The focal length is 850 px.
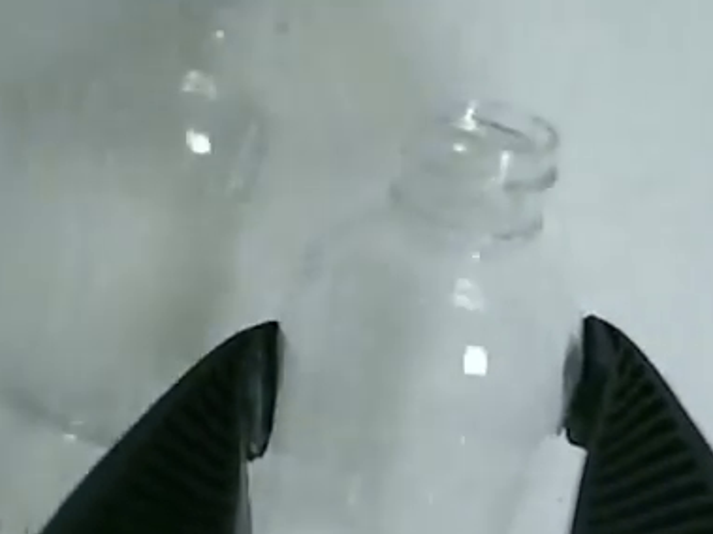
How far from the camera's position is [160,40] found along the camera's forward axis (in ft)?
0.51

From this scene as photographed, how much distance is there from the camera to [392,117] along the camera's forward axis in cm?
15.8

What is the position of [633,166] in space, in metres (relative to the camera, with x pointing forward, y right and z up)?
(0.158, 0.053, 0.019)

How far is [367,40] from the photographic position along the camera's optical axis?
0.15m

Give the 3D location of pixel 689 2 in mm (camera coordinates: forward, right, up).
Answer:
(147, 59, 47)

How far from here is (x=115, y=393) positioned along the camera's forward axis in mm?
179

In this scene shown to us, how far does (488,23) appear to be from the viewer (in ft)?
0.50

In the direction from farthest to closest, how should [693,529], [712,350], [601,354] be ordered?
[712,350]
[601,354]
[693,529]

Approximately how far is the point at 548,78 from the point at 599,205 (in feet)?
0.09

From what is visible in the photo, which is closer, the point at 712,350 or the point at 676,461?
the point at 676,461

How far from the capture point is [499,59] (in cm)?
15.4

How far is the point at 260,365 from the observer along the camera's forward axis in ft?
0.42

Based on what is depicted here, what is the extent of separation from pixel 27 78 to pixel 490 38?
0.271ft

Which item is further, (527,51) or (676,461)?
(527,51)

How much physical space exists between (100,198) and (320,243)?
4.1 cm

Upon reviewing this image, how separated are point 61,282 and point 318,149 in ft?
0.18

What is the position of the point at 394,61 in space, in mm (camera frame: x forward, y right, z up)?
(155, 7, 38)

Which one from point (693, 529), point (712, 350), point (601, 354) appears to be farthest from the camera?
point (712, 350)

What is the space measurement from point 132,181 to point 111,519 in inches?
3.24

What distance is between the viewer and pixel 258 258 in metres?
0.17

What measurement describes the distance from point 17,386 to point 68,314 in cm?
2.0

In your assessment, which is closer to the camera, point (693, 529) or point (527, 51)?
point (693, 529)

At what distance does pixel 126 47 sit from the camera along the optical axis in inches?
6.11
